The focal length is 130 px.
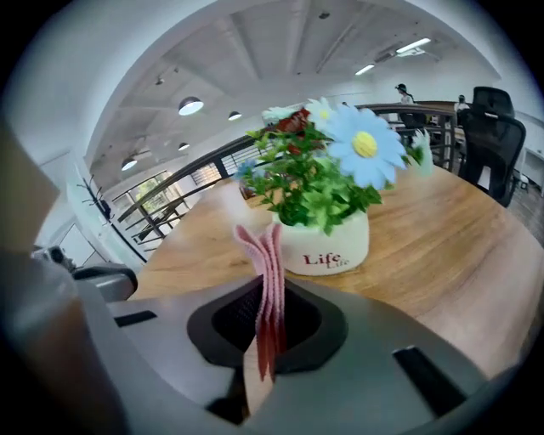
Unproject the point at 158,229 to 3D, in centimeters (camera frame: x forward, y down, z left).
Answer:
(136.8, 20.6, 151.4)

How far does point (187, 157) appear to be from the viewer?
5.099m

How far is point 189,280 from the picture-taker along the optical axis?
0.202 m

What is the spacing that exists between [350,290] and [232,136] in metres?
6.311

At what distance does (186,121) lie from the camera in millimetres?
3827

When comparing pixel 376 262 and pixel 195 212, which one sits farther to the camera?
pixel 195 212

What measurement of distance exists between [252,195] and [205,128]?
5.978 meters

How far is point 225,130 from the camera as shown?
15.617 feet

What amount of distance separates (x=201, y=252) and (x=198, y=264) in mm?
35

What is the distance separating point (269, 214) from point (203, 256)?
6.84 inches

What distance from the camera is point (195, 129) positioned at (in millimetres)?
4304

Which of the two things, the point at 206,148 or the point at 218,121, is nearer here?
the point at 218,121

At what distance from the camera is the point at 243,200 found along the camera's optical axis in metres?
0.418

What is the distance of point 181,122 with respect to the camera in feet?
11.966

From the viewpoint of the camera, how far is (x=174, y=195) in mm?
5088

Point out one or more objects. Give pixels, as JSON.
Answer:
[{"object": "pot", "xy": [327, 241]}, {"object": "cloth", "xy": [265, 254]}]

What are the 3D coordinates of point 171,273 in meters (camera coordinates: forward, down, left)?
(0.230, 0.132, 0.229)

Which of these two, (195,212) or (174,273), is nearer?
(174,273)
